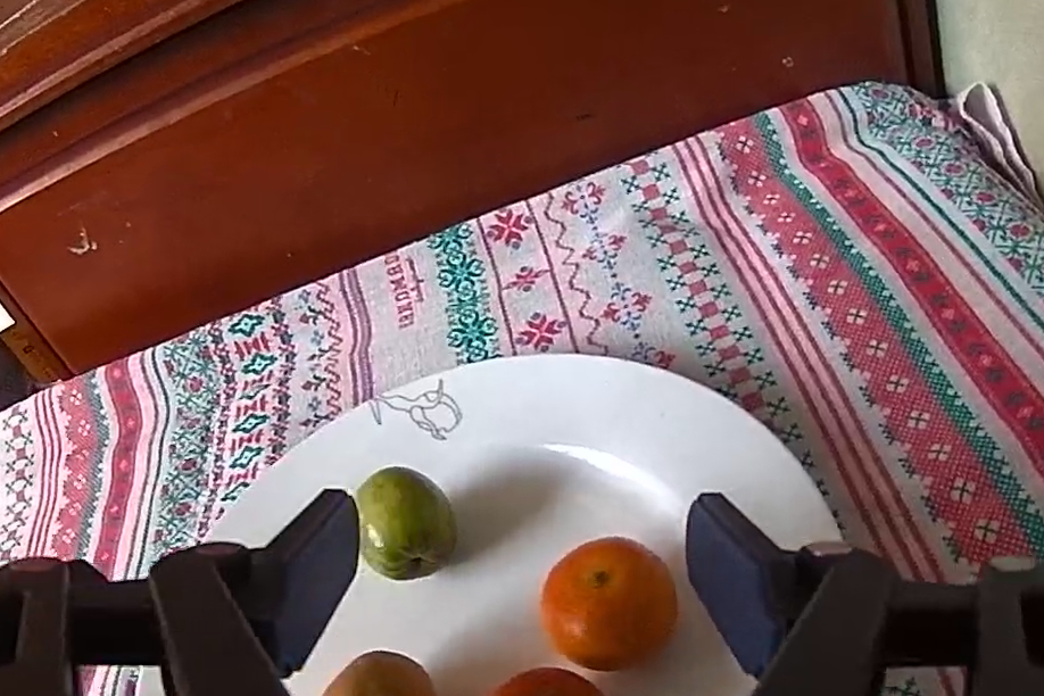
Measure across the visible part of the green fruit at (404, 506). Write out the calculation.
True size ≈ 3.2 cm
Endpoints: (400, 466), (413, 579)
Size in pixels = √((413 - 400)² + (579 - 466)²) = 114 px
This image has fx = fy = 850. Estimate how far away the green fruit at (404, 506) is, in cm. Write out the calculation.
Distance from the camera = focal length × true size / size in pixels = 850 × 3.2 / 114 = 23.9 cm
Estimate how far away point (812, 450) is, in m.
0.227
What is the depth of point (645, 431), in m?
0.240
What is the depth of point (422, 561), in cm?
22.5
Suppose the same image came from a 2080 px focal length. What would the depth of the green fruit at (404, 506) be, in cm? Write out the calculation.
Distance from the camera = focal length × true size / size in pixels = 2080 × 3.2 / 114 = 58.4 cm
